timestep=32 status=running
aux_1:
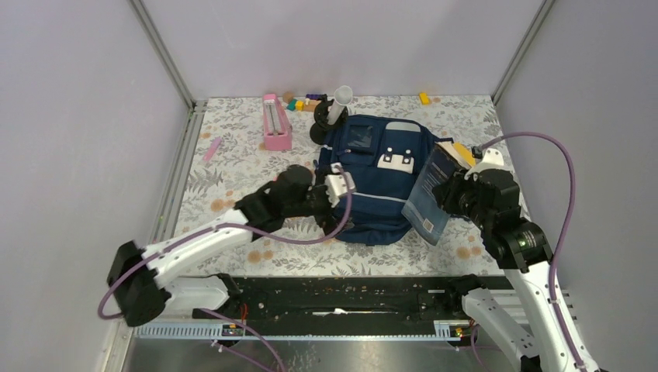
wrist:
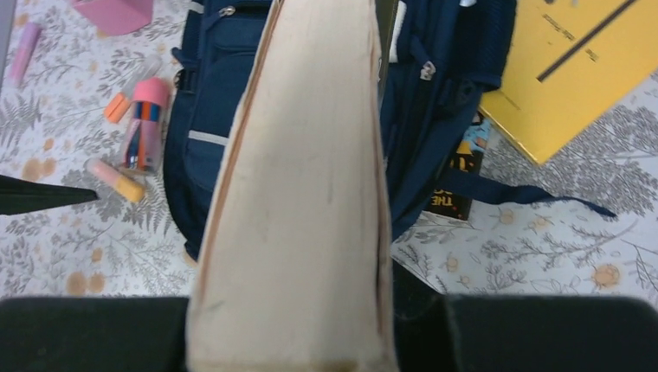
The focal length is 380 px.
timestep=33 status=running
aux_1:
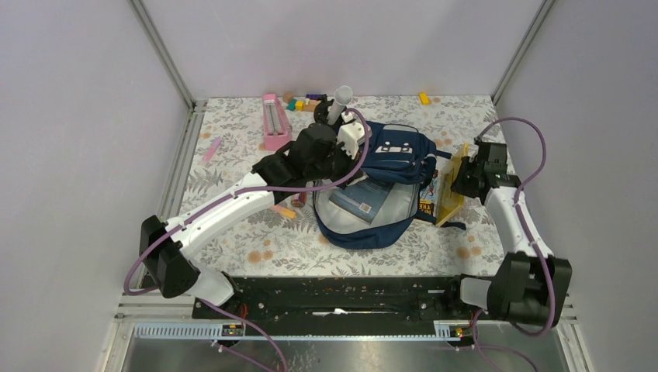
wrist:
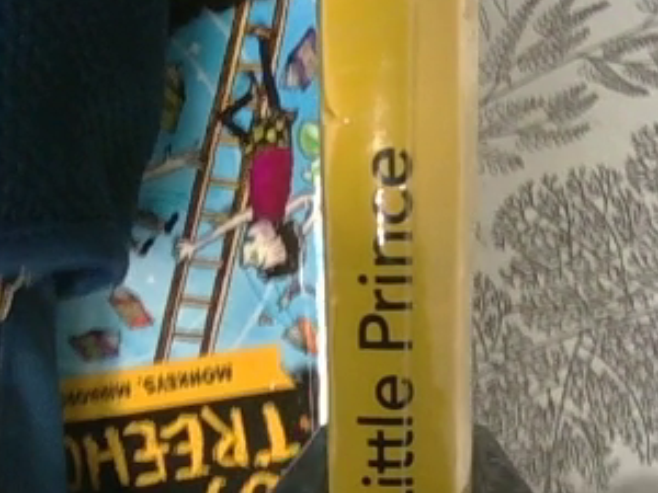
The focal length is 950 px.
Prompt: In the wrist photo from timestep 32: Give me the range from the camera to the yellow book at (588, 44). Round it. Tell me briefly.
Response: It's roughly 33 cm from the lens.

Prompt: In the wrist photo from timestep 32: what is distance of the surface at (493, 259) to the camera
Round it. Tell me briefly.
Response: Depth: 35 cm.

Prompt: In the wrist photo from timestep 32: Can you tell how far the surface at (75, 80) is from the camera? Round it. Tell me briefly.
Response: It's 61 cm away.

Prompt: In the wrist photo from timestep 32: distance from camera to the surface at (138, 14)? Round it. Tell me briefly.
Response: About 55 cm from the camera.

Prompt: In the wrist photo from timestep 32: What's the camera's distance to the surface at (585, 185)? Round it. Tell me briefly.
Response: 33 cm.

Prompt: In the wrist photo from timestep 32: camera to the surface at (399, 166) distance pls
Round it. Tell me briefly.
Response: 32 cm or so.

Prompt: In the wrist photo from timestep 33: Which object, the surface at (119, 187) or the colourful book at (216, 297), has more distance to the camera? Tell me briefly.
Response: The colourful book at (216, 297) is more distant.

